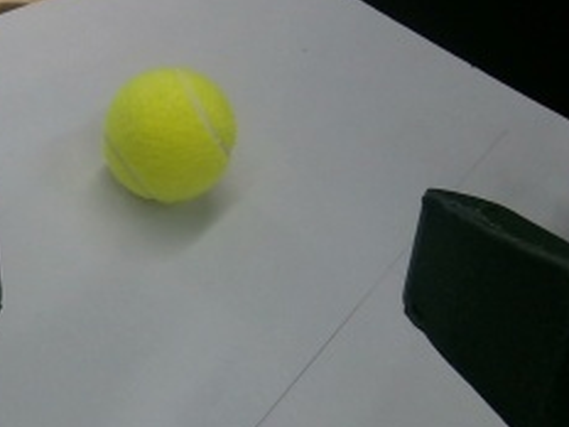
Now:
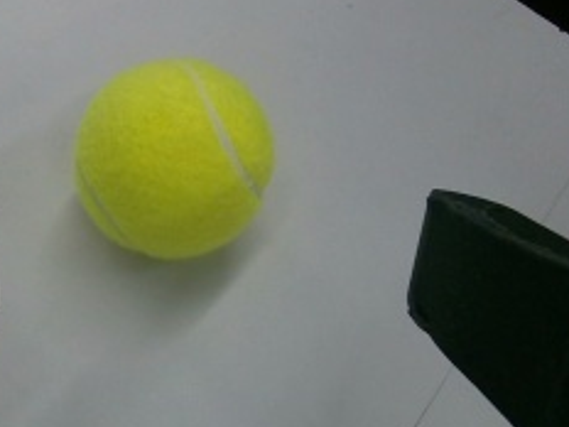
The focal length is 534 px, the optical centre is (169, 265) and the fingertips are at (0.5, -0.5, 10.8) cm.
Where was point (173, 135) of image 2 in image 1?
[166, 108]
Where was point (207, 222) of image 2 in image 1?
[193, 172]
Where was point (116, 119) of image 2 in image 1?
[130, 99]
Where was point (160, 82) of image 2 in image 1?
[159, 77]
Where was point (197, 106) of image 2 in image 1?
[182, 91]
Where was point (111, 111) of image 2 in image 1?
[127, 95]
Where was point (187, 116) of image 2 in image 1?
[176, 96]
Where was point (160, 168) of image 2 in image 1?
[159, 127]
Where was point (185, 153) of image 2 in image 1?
[174, 118]
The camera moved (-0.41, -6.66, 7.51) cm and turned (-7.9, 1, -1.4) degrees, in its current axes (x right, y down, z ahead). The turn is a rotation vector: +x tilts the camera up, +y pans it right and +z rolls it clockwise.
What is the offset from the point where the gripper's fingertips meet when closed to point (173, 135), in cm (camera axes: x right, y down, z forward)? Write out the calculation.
In image 1: (166, 108)
Lens distortion: small
With the camera's turn undone = (166, 108) rotated by (7.9, -1, 1.4) degrees = (161, 24)
Shift in y = 24 - 135 = -111 px
Pixels from centre = 24 - 265 = -241 px
Depth = (focal length * move down - pixels from centre * move ahead) / shift = (534 * (-6.66) - (-241) * 7.51) / (-111) = (-3556.44 - (-1809.91)) / (-111) = -1746.53 / (-111) = 15.7 cm
Right of the camera = (x - centre x) * depth / focal length = (173 - 169) * 15.7 / 534 = 0.1 cm
Down from the camera = (y - centre y) * depth / focal length = (135 - 265) * 15.7 / 534 = -3.8 cm
From the fingertips = (right, down, depth) - fingertips = (0.1, -3.8, 15.7) - (0.5, -0.5, 10.8) = (-0.4, -3.3, 4.9) cm
Would the fingertips close on that exact spot? no
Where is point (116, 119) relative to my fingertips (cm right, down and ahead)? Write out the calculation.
In image 1: (130, 99)
Lens distortion: small
With the camera's turn undone = (130, 99) rotated by (7.9, -1, 1.4) degrees = (123, 13)
Shift in y = 13 - 119 = -106 px
Pixels from centre = 13 - 265 = -252 px
Depth = (focal length * move down - pixels from centre * move ahead) / shift = (534 * (-6.66) - (-252) * 7.51) / (-106) = (-3556.44 - (-1892.52)) / (-106) = -1663.92 / (-106) = 15.7 cm
Right of the camera = (x - centre x) * depth / focal length = (116 - 169) * 15.7 / 534 = -1.6 cm
Down from the camera = (y - centre y) * depth / focal length = (119 - 265) * 15.7 / 534 = -4.3 cm
From the fingertips = (right, down, depth) - fingertips = (-1.6, -4.3, 15.7) - (0.5, -0.5, 10.8) = (-2.1, -3.8, 4.9) cm
Would the fingertips close on that exact spot? no
